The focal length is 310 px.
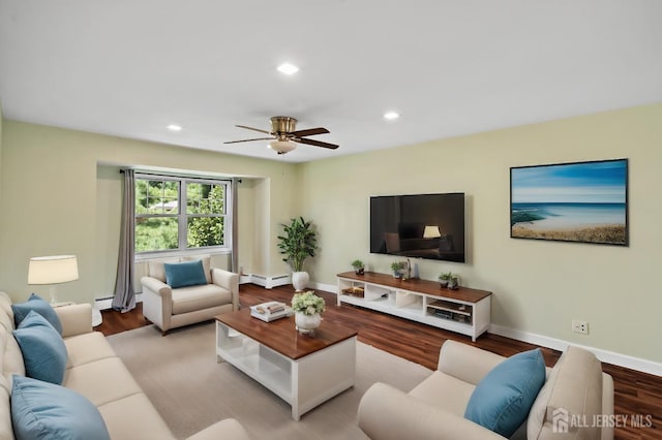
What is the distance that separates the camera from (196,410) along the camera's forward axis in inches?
91.7

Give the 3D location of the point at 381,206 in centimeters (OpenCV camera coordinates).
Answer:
(78, -22, 490)

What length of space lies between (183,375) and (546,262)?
3867 mm

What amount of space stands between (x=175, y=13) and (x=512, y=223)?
12.3 ft

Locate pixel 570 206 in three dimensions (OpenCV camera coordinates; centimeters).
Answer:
(249, -15, 326)

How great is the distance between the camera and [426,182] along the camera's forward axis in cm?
448

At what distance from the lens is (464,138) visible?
13.4 feet

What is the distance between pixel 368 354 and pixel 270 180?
12.5 feet

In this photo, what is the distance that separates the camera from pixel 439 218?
4.23 meters

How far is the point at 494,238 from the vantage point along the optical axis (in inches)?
151

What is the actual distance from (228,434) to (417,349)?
8.21 feet

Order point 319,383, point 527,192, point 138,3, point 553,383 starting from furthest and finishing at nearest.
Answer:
point 527,192, point 319,383, point 138,3, point 553,383

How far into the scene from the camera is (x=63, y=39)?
1857mm

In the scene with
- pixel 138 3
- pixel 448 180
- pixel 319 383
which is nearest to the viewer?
pixel 138 3

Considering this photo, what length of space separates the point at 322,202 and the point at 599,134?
404 cm

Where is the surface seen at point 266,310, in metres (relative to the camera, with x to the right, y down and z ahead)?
(-0.63, 0.88, 3.04)

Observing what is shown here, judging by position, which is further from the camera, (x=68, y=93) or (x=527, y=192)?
(x=527, y=192)

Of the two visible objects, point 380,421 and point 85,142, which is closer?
point 380,421

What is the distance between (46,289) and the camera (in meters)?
3.68

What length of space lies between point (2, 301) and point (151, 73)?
79.6 inches

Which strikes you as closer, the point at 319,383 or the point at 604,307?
the point at 319,383

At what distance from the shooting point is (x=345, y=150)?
5.06m

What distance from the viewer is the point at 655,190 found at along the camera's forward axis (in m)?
2.86
